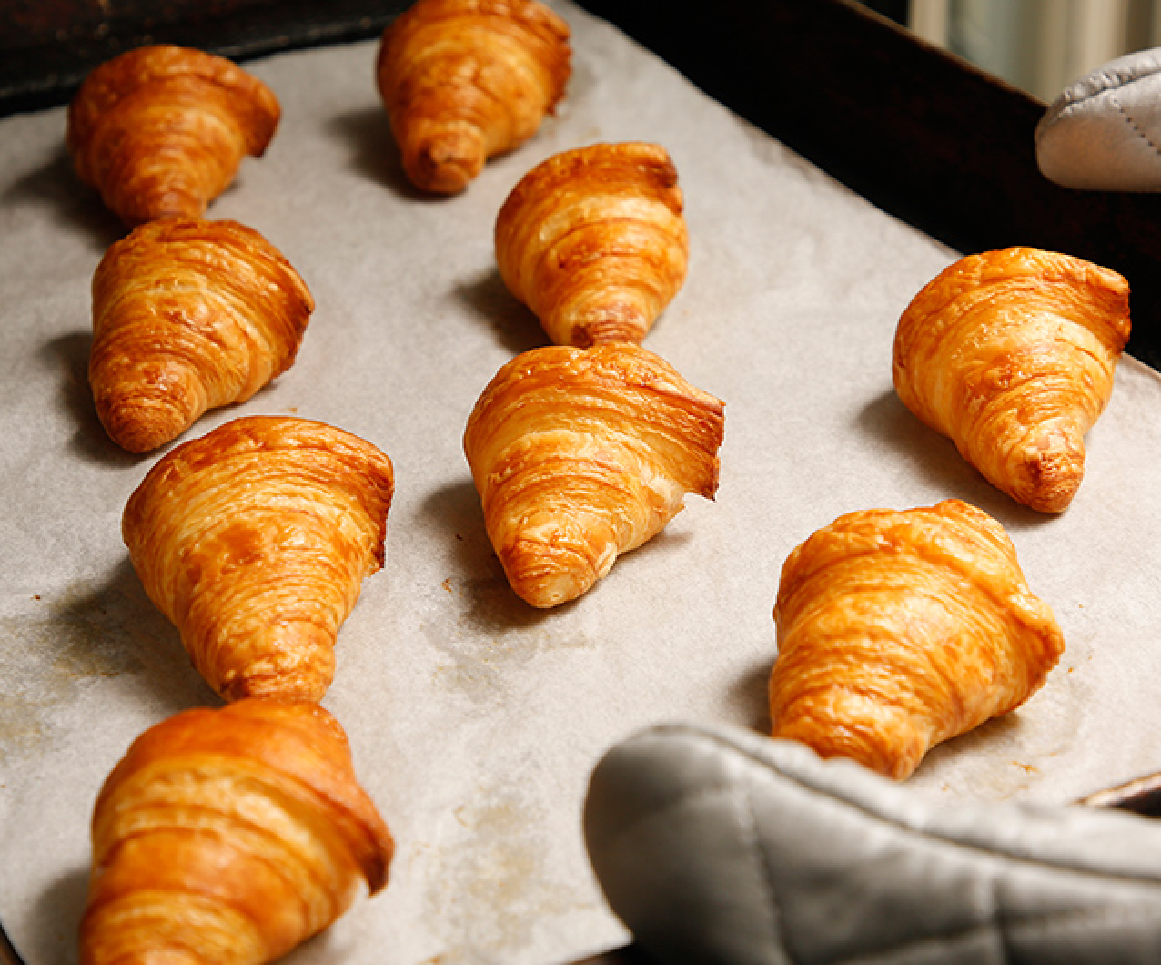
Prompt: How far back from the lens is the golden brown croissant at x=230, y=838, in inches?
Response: 19.3 in from the camera.

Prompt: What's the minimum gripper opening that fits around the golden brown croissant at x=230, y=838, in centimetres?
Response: Maybe 8.0 cm.

